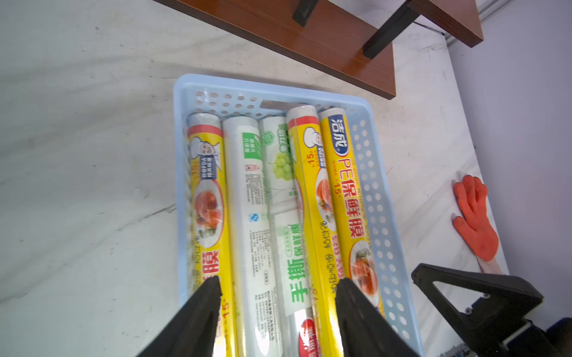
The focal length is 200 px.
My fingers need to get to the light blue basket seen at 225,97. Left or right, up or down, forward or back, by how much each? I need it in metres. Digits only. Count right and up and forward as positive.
[-0.062, +0.061, +0.172]
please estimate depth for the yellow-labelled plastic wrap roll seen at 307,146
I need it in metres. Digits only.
0.246
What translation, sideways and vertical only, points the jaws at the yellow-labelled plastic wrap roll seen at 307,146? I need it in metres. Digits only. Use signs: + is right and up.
[+0.031, +0.007]
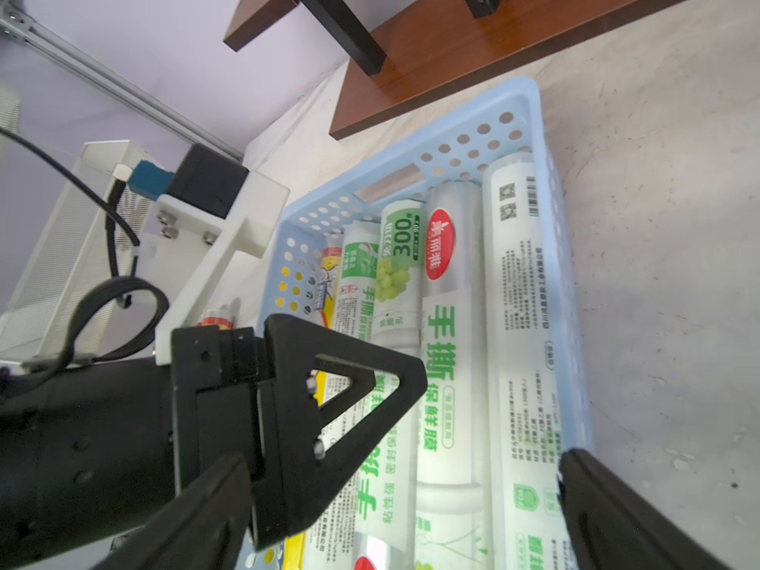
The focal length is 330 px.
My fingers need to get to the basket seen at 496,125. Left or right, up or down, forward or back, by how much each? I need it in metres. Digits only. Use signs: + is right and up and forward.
[+0.058, +0.079, +0.165]
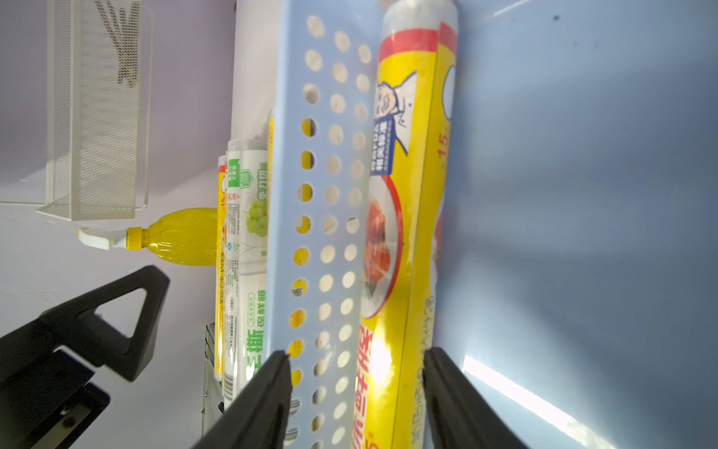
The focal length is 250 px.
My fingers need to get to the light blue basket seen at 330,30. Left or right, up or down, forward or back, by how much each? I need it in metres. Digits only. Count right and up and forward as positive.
[-0.014, +0.112, +0.099]
